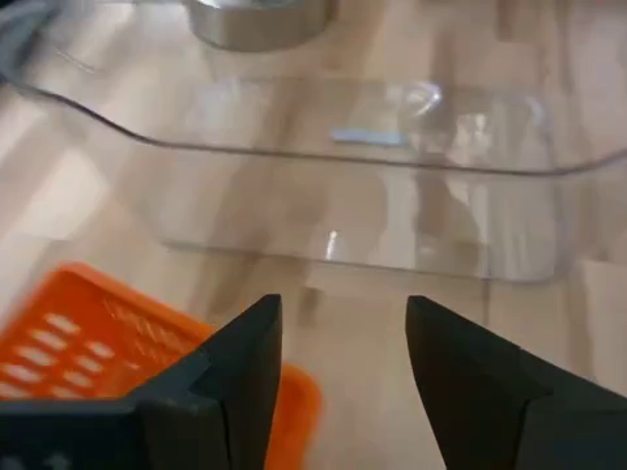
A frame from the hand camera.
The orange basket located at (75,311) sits twelve centimetres from the gripper's fingertips.
